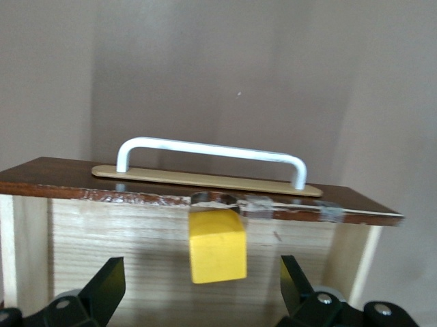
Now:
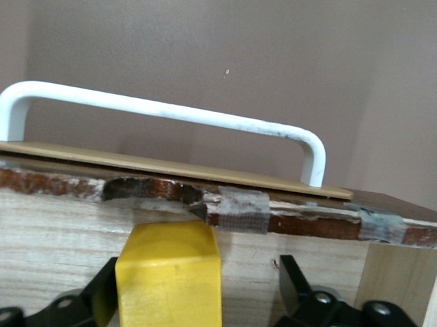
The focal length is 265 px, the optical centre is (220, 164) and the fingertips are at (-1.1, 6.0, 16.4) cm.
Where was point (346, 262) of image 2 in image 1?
[322, 232]
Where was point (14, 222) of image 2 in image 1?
[116, 213]
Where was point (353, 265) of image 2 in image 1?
[326, 233]
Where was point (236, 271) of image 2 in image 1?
[251, 239]
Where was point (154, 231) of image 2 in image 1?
[203, 217]
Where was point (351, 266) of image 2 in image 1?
[325, 234]
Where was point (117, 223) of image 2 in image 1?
[178, 212]
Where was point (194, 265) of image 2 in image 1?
[231, 236]
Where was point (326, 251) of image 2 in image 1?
[308, 225]
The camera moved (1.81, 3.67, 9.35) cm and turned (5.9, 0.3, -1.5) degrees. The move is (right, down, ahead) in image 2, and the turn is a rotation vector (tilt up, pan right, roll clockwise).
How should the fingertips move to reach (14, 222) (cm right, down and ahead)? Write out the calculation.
Same point in image 1: (116, 213)
Lens distortion: small
Without the rotation = (116, 213) rotated by (-5.9, -0.3, 1.5) degrees = (110, 239)
Shift in x = 110 - 14 = 96 px
Pixels from centre = 110 - 220 = -110 px
Depth = (focal length · move right - pixels from centre · move ahead) / shift = (265 · 1.81 - (-110) · 9.35) / 96 = (479.65 - (-1028.5)) / 96 = 1508.15 / 96 = 15.7 cm
Right of the camera = (x - centre x) · depth / focal length = (14 - 220) · 15.7 / 265 = -12.2 cm
Down from the camera = (y - centre y) · depth / focal length = (222 - 164) · 15.7 / 265 = 3.4 cm
From the fingertips = (right, down, depth) - fingertips = (-12.2, 3.4, 15.7) - (-1.1, 6.0, 16.4) = (-11.1, -2.6, -0.7) cm
Between the fingers? no
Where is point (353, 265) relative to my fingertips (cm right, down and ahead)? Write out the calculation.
Same point in image 1: (326, 233)
Lens distortion: small
Without the rotation = (326, 233) rotated by (-5.9, -0.3, 1.5) degrees = (326, 266)
Shift in x = 326 - 353 = -27 px
Pixels from centre = 326 - 220 = 106 px
Depth = (focal length · move right - pixels from centre · move ahead) / shift = (265 · 1.81 - 106 · 9.35) / (-27) = (479.65 - 991.1) / (-27) = -511.45 / (-27) = 18.9 cm
Right of the camera = (x - centre x) · depth / focal length = (353 - 220) · 18.9 / 265 = 9.5 cm
Down from the camera = (y - centre y) · depth / focal length = (265 - 164) · 18.9 / 265 = 7.2 cm
From the fingertips = (right, down, depth) - fingertips = (9.5, 7.2, 18.9) - (-1.1, 6.0, 16.4) = (10.6, 1.2, 2.5) cm
Between the fingers? no
